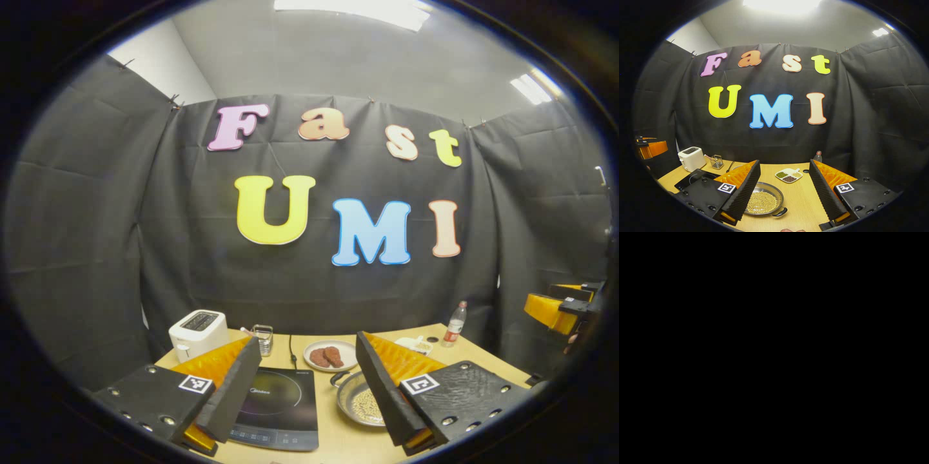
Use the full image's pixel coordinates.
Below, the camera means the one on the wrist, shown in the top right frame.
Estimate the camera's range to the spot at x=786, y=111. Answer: Approximately 831 mm
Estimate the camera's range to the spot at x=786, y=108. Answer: Approximately 832 mm
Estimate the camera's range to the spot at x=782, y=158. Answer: Approximately 810 mm
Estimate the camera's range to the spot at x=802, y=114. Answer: Approximately 831 mm
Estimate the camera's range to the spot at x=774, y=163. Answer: Approximately 809 mm
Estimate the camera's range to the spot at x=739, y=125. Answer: Approximately 828 mm
